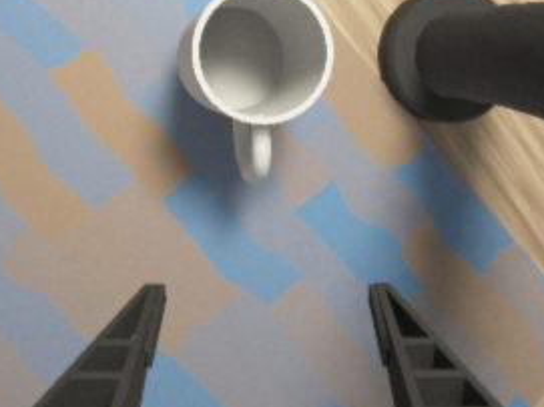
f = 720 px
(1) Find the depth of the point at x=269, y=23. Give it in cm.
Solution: It's about 44.0 centimetres away.
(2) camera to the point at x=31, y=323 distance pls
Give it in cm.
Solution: The point at x=31, y=323 sits about 44.8 centimetres away.
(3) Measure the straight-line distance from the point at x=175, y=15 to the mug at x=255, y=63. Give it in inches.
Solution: I get 2.3 inches.
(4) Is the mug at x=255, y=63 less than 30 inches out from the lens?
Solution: yes
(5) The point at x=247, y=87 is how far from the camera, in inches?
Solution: I'd say 17.5 inches.
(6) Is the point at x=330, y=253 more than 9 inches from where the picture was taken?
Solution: yes
